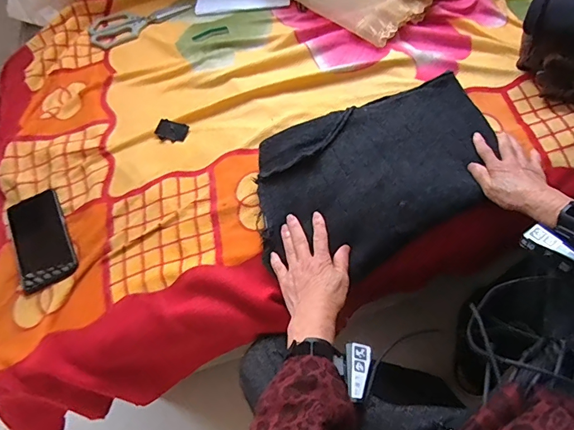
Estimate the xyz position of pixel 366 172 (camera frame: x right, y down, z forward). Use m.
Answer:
(0.122, -0.064, 0.607)

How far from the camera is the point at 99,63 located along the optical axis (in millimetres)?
945

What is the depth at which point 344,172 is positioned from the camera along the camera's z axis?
2.023 feet

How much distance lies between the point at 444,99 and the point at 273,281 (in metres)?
0.420

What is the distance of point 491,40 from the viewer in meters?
0.753

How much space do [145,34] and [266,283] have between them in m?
0.656

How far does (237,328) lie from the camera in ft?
2.009

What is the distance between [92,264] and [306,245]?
0.336m

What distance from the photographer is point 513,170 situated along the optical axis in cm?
55.1

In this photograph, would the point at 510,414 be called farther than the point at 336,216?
No

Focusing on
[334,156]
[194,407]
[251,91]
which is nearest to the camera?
[334,156]

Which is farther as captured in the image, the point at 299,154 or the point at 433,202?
the point at 299,154

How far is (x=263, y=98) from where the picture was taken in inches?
30.60

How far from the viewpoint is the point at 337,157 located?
62.9cm

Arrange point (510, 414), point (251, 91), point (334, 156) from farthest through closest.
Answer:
point (251, 91), point (334, 156), point (510, 414)

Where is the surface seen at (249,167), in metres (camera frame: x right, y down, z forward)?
(-0.058, -0.080, 0.709)

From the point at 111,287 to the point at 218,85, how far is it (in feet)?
1.377

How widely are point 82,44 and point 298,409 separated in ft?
3.104

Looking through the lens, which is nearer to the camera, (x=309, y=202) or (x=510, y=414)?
(x=510, y=414)

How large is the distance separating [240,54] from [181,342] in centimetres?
57.8

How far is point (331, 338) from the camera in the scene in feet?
1.549

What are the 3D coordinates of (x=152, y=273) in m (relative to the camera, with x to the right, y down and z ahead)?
(-0.195, 0.087, 0.653)

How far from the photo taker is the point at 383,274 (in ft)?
1.847
